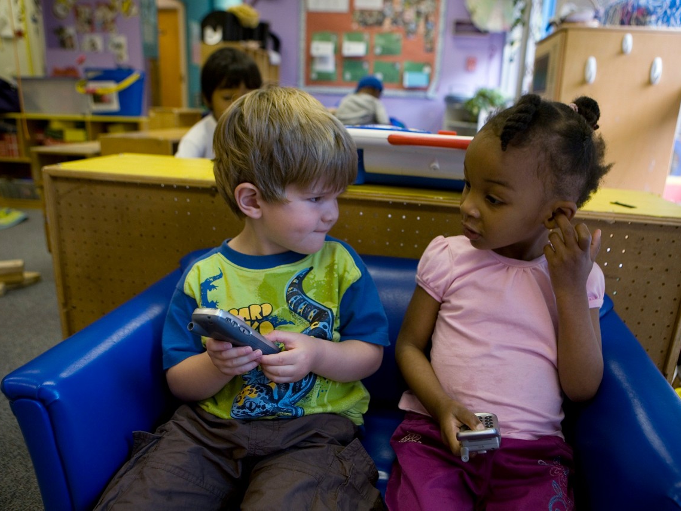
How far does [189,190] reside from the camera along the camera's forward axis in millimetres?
1366

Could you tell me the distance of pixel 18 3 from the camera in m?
5.17

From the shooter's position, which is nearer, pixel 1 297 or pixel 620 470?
pixel 620 470

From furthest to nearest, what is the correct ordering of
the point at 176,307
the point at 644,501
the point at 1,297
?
the point at 1,297, the point at 176,307, the point at 644,501

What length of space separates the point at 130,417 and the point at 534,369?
74cm

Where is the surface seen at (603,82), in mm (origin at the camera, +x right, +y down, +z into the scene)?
(1332, -876, 2484)

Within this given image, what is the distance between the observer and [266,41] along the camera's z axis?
218 inches

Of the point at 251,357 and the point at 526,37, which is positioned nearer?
the point at 251,357

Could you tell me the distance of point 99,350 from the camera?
879 mm

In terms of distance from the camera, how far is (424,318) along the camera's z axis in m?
1.01

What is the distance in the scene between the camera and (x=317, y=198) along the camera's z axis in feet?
3.00

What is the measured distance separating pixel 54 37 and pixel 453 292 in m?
6.61

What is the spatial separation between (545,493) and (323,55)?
6.30m

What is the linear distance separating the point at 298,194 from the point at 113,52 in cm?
604

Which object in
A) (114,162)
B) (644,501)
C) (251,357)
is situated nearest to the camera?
(644,501)

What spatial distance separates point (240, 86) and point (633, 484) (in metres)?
1.96

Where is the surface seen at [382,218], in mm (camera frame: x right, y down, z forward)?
(108, -96, 1277)

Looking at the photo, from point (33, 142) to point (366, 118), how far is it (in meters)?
3.51

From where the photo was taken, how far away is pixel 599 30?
95.9 inches

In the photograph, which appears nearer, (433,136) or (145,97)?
(433,136)

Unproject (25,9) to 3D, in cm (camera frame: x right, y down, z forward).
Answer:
(-322, -251, 521)

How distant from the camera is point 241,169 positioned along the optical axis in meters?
0.90

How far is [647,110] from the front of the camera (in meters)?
2.46
